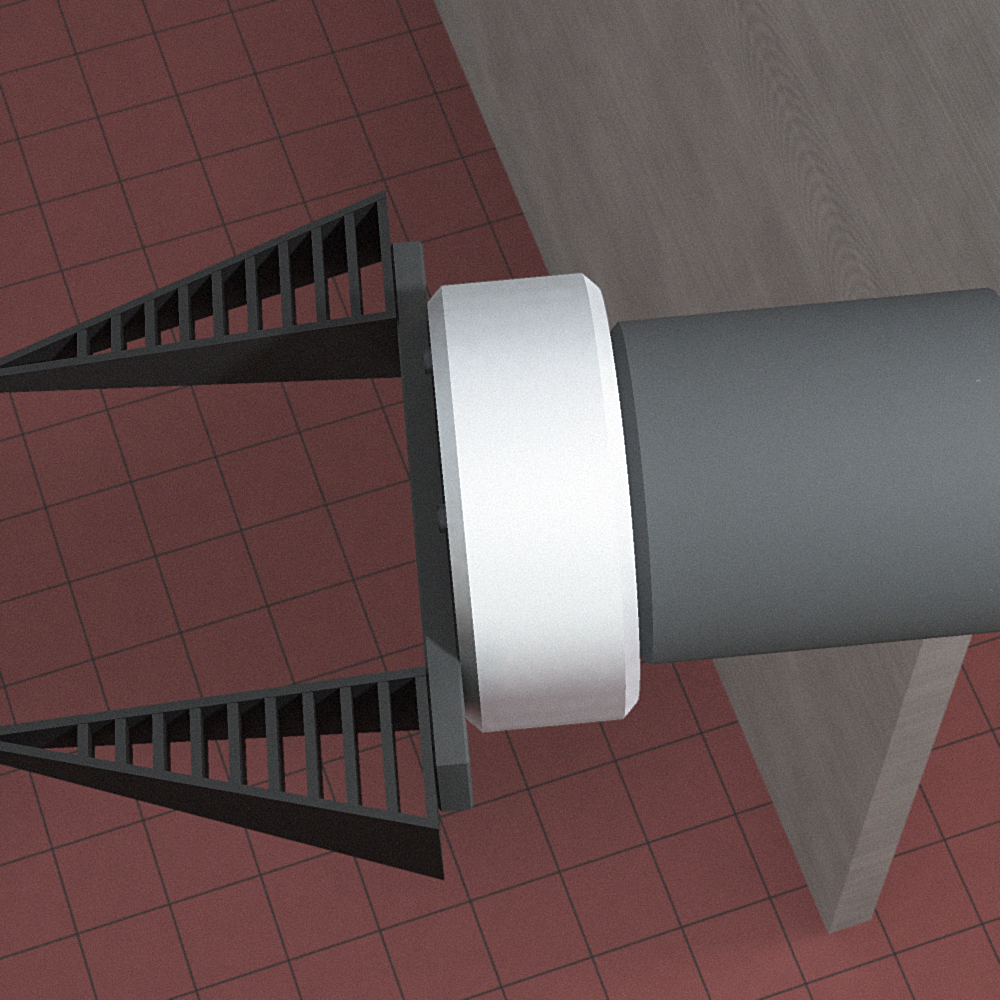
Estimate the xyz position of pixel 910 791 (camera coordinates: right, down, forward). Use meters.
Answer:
(0.161, 0.114, 1.131)

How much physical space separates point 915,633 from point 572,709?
0.062 metres

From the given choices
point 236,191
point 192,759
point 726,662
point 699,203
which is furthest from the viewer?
point 236,191

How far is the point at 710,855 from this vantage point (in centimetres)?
127.6

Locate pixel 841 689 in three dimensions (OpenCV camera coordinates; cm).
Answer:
(13.2, 7.3, 111.9)

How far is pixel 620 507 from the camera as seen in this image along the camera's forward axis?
479mm

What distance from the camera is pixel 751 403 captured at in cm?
49.0

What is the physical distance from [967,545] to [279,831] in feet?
0.414

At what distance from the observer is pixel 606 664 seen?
48.9cm

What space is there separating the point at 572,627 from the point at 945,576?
0.215 ft

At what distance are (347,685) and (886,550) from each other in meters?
0.094

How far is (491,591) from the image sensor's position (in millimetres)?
480

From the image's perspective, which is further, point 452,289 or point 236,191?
point 236,191

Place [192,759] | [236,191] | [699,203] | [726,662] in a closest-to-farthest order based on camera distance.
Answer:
[192,759] < [699,203] < [726,662] < [236,191]

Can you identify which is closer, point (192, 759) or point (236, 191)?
point (192, 759)

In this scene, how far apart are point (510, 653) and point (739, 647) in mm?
45

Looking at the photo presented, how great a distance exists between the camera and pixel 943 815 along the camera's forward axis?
1.286 meters

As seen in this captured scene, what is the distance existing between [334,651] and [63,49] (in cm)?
37.1

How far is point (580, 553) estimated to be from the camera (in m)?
0.478

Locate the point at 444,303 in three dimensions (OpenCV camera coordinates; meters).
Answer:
(-0.010, -0.034, 0.499)

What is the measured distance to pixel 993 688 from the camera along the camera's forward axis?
131.6 centimetres

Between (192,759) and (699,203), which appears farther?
(699,203)

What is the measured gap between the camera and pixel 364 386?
1.388 meters
